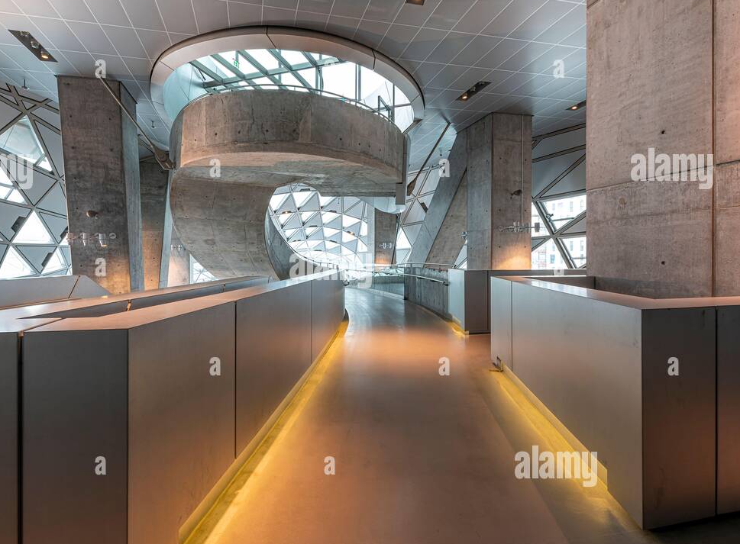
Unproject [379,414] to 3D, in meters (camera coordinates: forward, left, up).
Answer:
(4.70, -0.10, -1.79)

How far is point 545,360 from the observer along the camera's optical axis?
14.9ft

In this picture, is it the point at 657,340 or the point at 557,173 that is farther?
the point at 557,173

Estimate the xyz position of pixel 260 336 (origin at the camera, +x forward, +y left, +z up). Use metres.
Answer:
(3.86, 1.15, -0.68)

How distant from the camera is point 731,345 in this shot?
2883 mm

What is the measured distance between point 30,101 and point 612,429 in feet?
64.5

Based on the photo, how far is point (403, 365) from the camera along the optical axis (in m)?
7.08

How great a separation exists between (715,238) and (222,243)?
1584 cm

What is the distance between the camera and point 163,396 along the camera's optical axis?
2.03m

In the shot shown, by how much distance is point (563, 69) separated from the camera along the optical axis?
1284 cm

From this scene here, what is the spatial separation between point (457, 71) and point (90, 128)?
456 inches

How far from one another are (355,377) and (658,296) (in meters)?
4.33

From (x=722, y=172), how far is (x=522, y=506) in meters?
4.50

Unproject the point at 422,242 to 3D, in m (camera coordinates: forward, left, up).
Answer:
(21.48, -2.66, 1.49)

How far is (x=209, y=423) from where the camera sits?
2621 mm

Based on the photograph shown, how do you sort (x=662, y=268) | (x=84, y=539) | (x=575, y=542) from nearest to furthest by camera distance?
1. (x=84, y=539)
2. (x=575, y=542)
3. (x=662, y=268)

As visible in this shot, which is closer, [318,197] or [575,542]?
[575,542]

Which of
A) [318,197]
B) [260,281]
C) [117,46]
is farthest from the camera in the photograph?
[318,197]

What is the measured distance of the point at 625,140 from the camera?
5993mm

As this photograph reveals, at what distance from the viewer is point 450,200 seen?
759 inches

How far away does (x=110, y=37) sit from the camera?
982cm

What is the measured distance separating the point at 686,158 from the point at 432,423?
4446mm

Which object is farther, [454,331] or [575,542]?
[454,331]
